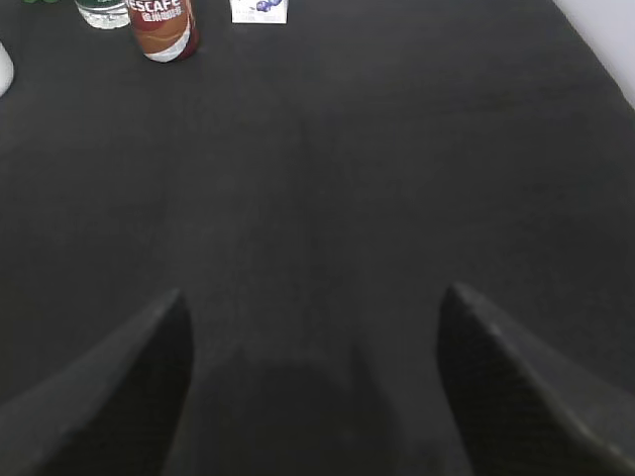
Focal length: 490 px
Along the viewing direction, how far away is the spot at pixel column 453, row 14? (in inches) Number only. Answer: 16.6
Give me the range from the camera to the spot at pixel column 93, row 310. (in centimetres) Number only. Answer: 28.0
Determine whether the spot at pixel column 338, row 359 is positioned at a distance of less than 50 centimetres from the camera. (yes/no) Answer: yes
